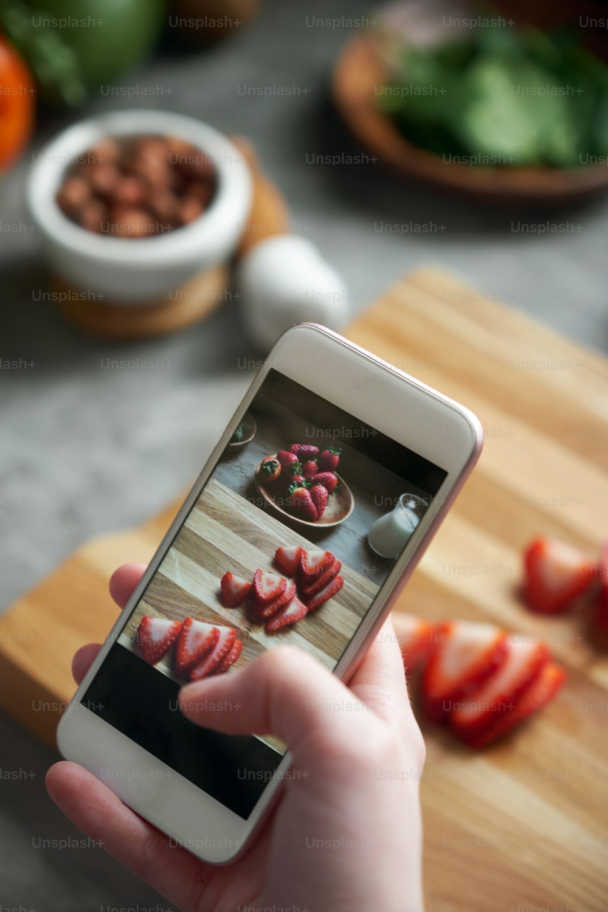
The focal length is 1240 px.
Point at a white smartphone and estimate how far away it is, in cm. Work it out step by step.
Position in the image: (244, 535)
Endpoints: (131, 805), (393, 368)
Apparent size = √((393 − 131)² + (805 − 368)²) = 510 px
Real size ≈ 15.3 cm
Distance = focal length × real size ÷ apparent size = 1240 × 15.3 ÷ 510 = 37.2 cm
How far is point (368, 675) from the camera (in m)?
0.385
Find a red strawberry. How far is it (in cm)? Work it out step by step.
Position in the image: (460, 664)
Endpoints: (425, 712), (491, 624)
Apparent size = √((491 − 425)² + (712 − 624)²) = 110 px
Real size ≈ 4.0 cm
Distance = focal length × real size ÷ apparent size = 1240 × 4.0 ÷ 110 = 45.1 cm
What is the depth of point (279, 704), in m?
0.340
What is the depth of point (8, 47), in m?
0.664
